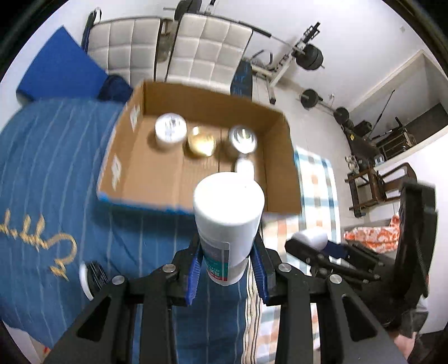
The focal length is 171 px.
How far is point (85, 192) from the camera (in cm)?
25.9
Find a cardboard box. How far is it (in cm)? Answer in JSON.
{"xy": [157, 179], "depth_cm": 32.3}
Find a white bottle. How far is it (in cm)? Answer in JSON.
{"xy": [228, 221], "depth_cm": 7.7}
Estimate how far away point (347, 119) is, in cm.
203.0
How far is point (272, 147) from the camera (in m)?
0.393
